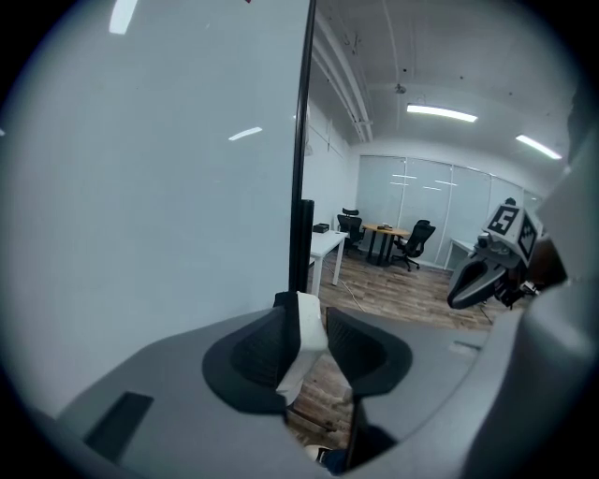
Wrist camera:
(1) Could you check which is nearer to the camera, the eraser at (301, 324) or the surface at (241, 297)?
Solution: The eraser at (301, 324).
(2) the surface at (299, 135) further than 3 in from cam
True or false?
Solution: True
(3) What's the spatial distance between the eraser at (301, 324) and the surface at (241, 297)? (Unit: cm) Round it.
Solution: About 7 cm.
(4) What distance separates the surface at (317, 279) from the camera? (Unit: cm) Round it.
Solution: Estimated at 122 cm.
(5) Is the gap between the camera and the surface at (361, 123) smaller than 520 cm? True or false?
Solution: True
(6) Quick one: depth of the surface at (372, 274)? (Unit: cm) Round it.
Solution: It's roughly 237 cm from the lens.
